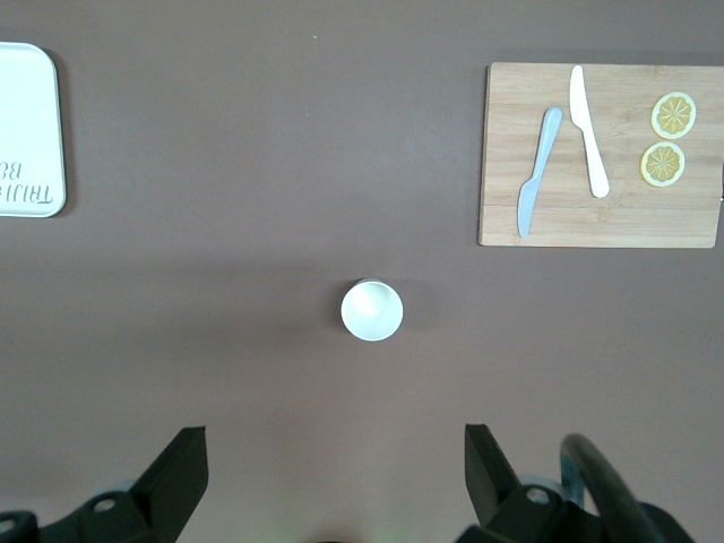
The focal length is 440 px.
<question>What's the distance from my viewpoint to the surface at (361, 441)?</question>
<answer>26.1 in.</answer>
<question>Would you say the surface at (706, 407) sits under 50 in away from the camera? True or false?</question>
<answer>True.</answer>
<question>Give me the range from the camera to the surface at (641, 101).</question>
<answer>22.7 in.</answer>
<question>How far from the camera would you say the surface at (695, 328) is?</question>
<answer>25.1 in.</answer>
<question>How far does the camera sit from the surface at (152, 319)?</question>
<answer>24.7 in.</answer>
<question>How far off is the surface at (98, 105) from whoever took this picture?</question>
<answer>22.9 in.</answer>
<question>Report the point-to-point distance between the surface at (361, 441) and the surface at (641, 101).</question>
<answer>24.3 in.</answer>
